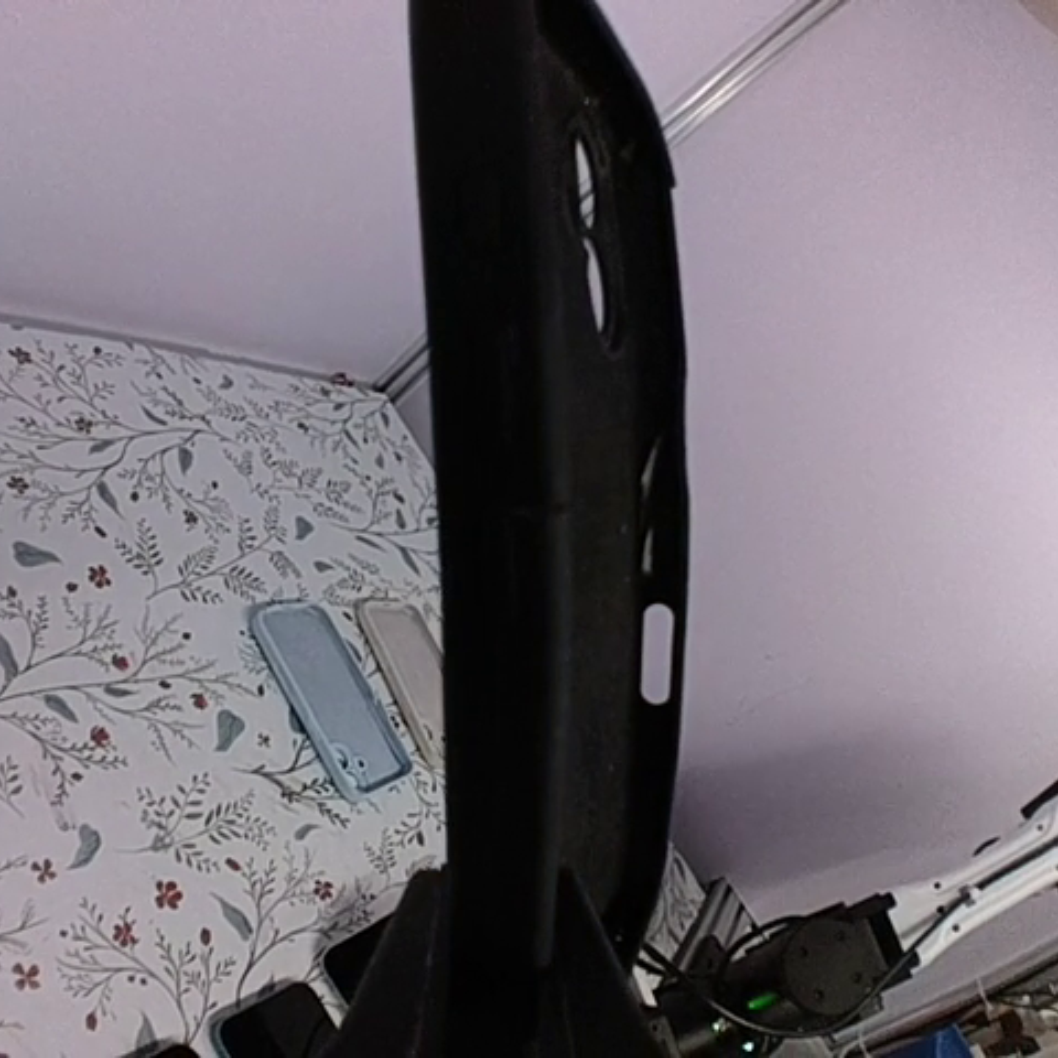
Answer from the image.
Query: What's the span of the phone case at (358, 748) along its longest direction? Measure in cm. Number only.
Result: 15.3
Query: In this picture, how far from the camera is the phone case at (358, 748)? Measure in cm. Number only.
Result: 50.7
